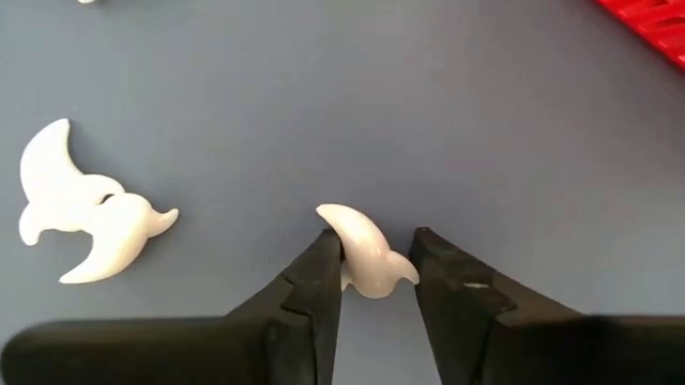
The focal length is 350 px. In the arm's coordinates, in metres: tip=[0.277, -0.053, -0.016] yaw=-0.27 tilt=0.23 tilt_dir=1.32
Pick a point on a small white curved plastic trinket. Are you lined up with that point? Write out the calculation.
Small white curved plastic trinket: at (375, 266)
Where the gripper would land: (374, 252)
Offset right in the picture ≈ -0.001 m
Offset up in the picture ≈ 0.000 m
Picture right, in the arm's axes = (cos(yaw), sin(yaw)) = (cos(-0.27), sin(-0.27)) = (0.964, -0.267)
Picture up, in the arm's axes = (-sin(yaw), cos(yaw)) = (0.267, 0.964)
Move = offset right × picture right + offset up × picture up = -0.001 × (0.964, -0.267) + 0.000 × (0.267, 0.964) = (-0.001, 0.000) m
Target = tip + move = (0.277, -0.053) + (-0.001, 0.000) = (0.276, -0.053) m
Length of the move = √((-0.001)² + 0.000²) = 0.001 m
Lined up (within 0.02 m)? 0.001 < 0.02, so yes
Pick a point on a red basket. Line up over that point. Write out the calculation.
Red basket: at (659, 31)
Where the gripper would land: (374, 252)
Offset right in the picture ≈ 0.077 m
Offset up in the picture ≈ 0.064 m
Picture right, in the arm's axes = (cos(yaw), sin(yaw)) = (cos(-0.27), sin(-0.27)) = (0.964, -0.267)
Picture up, in the arm's axes = (-sin(yaw), cos(yaw)) = (0.267, 0.964)
Move = offset right × picture right + offset up × picture up = 0.077 × (0.964, -0.267) + 0.064 × (0.267, 0.964) = (0.091, 0.041) m
Target = tip + move = (0.277, -0.053) + (0.091, 0.041) = (0.368, -0.012) m
Length of the move = √(0.091² + 0.041²) = 0.100 m
Already lined up (within 0.02 m)? 0.100 ≥ 0.02, so no
